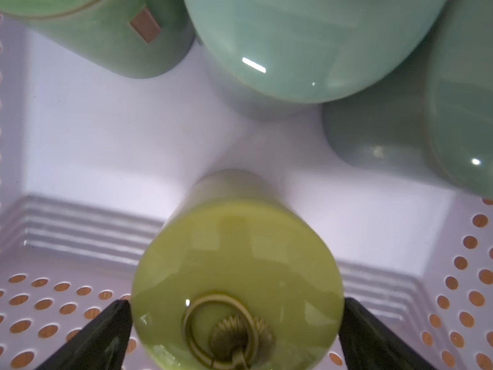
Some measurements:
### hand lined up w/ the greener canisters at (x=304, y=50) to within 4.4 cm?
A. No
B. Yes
A

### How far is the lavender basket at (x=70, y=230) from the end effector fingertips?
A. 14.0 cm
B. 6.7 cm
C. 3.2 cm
A

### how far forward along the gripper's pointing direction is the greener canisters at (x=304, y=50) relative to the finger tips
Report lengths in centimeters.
0.7 cm.

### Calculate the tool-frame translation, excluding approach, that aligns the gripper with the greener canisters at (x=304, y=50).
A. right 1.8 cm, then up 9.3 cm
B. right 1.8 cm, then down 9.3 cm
A

